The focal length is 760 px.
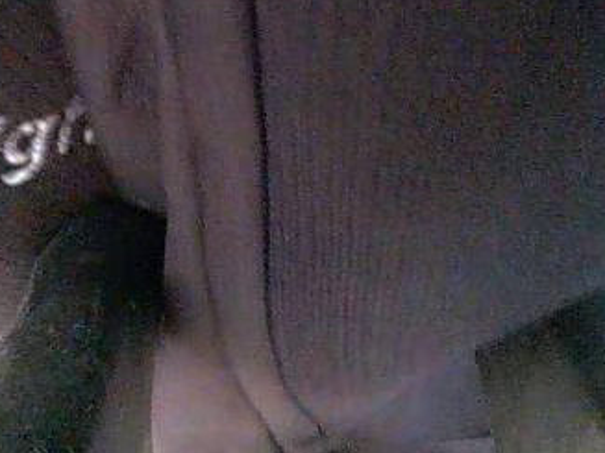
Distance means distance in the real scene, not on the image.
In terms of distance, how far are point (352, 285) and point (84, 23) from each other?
3.7 cm

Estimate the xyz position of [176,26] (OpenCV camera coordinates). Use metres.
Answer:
(-0.011, -0.017, 0.063)

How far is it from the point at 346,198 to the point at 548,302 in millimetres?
23

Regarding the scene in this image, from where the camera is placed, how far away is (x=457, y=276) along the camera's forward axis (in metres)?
0.073

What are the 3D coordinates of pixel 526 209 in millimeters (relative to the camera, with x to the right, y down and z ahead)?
(20, -2, 68)

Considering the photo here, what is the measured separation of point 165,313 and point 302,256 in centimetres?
2.4

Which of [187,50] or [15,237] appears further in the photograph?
[15,237]

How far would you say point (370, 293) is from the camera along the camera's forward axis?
0.248 feet

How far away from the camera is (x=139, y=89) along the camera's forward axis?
73 mm

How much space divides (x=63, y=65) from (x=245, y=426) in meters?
0.057

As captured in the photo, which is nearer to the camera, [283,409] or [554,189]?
[554,189]

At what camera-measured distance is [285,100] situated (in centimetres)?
6.4

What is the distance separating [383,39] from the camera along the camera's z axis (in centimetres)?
6.0

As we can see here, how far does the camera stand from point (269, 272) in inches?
3.04

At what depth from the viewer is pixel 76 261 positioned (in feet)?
0.256

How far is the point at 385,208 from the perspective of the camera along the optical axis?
68 millimetres

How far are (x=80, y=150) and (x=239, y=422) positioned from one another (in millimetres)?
46

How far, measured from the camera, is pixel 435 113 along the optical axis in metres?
0.063

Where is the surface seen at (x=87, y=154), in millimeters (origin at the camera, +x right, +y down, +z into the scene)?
(-24, -8, 83)

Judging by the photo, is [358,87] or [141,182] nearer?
[358,87]
